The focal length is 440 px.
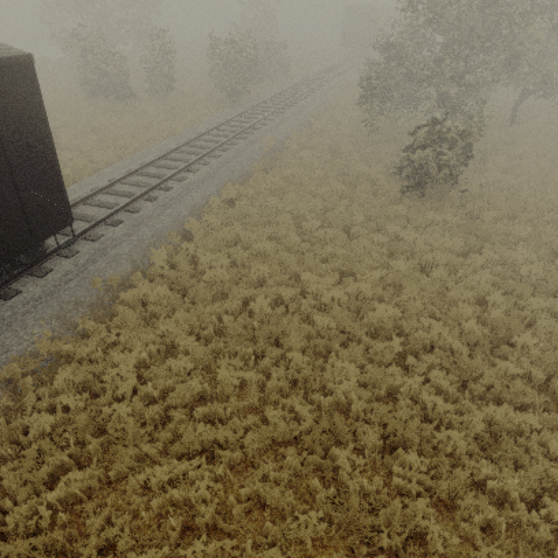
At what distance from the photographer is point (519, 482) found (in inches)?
274

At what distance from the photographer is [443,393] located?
879 cm

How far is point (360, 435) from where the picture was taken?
7.57 metres

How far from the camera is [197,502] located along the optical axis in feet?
21.8

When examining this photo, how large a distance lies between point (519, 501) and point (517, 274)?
7.66 meters

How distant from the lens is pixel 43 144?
956 centimetres

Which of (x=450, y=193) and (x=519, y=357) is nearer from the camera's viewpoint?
(x=519, y=357)

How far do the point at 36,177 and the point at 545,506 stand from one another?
11410mm

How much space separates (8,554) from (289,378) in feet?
17.3

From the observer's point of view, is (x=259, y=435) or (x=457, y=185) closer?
(x=259, y=435)

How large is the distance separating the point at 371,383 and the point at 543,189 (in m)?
13.9

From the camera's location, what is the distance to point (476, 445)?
7359mm

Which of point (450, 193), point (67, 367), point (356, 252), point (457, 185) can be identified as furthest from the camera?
point (457, 185)

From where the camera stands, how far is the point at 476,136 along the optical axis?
53.0 feet

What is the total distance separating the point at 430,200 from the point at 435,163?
142cm

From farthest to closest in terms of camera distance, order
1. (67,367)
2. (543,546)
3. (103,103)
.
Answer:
(103,103) → (67,367) → (543,546)

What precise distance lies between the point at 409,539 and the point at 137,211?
11.8 metres

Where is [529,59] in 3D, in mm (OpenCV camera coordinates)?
(11802, -10250, 21458)

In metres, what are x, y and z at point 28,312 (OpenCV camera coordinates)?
(-5.69, 0.78, 9.79)

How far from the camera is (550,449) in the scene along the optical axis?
759 cm

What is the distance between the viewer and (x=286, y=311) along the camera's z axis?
11123mm

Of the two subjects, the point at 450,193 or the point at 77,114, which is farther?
the point at 77,114

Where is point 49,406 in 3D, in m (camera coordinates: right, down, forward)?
(-4.36, 2.45, 8.13)
